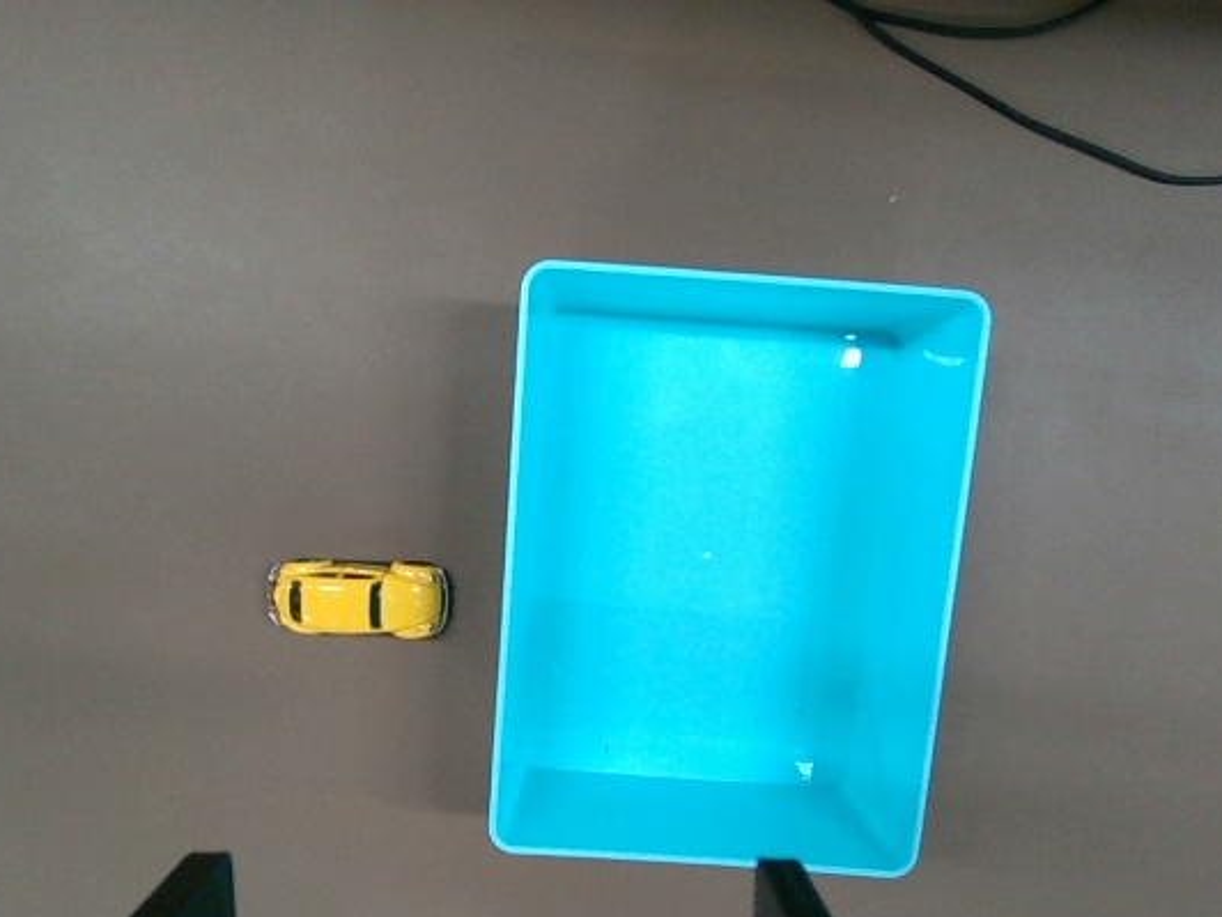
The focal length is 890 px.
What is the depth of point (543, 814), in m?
0.521
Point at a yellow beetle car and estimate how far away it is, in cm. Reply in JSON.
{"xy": [318, 596], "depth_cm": 54.3}
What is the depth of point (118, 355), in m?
0.559
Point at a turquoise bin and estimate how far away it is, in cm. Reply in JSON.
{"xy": [743, 458], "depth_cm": 56.1}
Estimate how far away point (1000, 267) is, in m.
0.545
